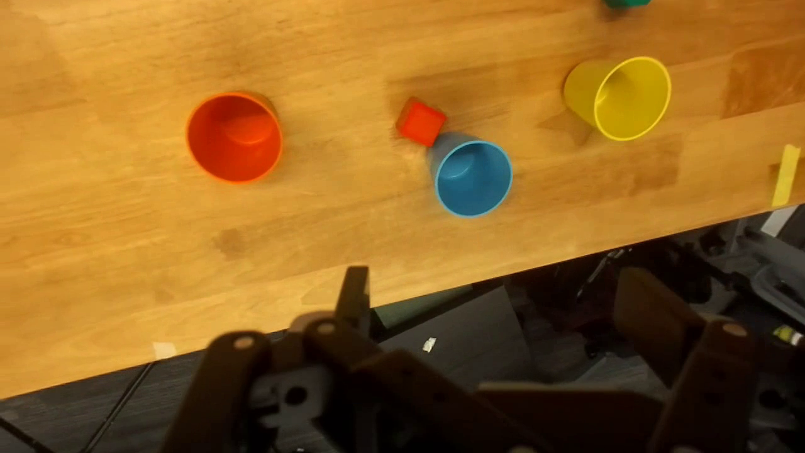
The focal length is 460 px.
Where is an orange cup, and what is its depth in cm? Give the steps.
Position in the image: (233, 124)
Endpoints: (215, 95), (254, 180)
Size in the image = √((254 - 215)² + (180 - 95)²) = 94 px
Physical size ≈ 8.8 cm
Distance from the camera = focal length · physical size / size in the image = 460 · 8.8 / 94 = 43.1 cm
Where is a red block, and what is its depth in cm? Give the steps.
Position in the image: (420, 121)
Endpoints: (401, 112), (438, 132)
Size in the image = √((438 - 401)² + (132 - 112)²) = 42 px
Physical size ≈ 4.3 cm
Distance from the camera = focal length · physical size / size in the image = 460 · 4.3 / 42 = 47.1 cm
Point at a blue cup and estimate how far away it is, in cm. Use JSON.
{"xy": [470, 164], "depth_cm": 52.5}
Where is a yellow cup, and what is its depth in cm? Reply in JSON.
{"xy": [616, 92], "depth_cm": 50.3}
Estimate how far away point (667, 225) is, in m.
0.618
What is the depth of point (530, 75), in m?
0.496
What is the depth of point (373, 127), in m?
0.491
